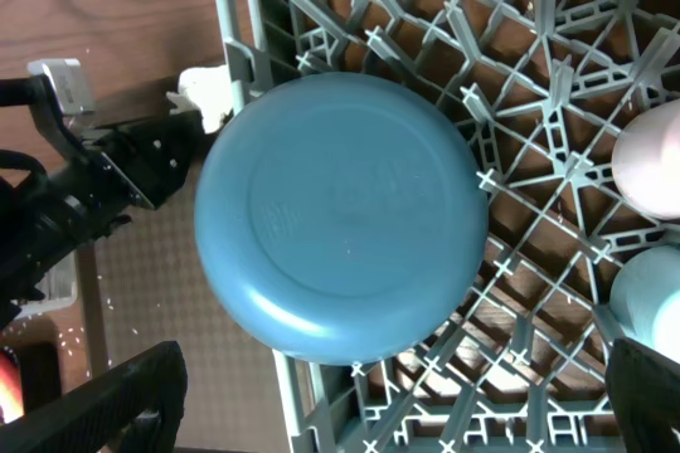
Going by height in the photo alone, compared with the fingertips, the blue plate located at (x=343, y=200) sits higher.
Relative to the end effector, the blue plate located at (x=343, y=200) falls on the left.
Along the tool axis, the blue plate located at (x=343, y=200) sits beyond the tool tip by 156 millimetres.
